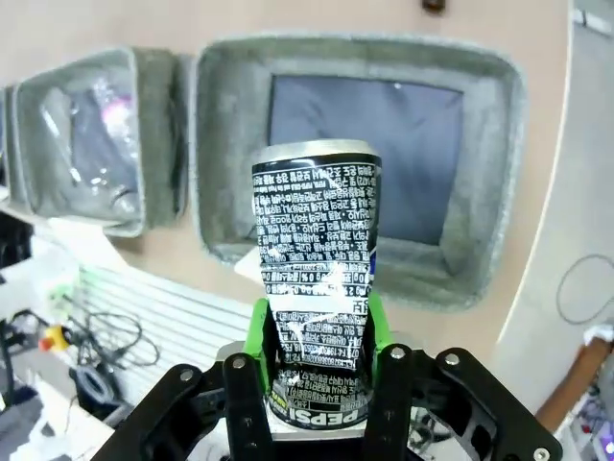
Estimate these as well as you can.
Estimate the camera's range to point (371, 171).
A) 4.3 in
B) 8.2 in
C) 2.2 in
A
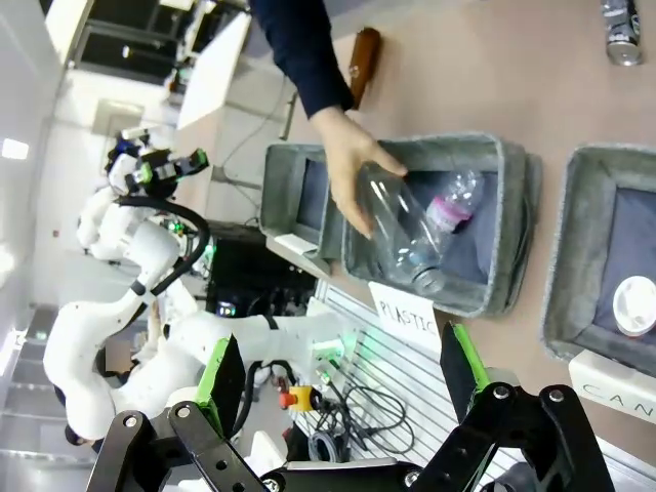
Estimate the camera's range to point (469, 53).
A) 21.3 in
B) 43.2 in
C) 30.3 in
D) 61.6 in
A
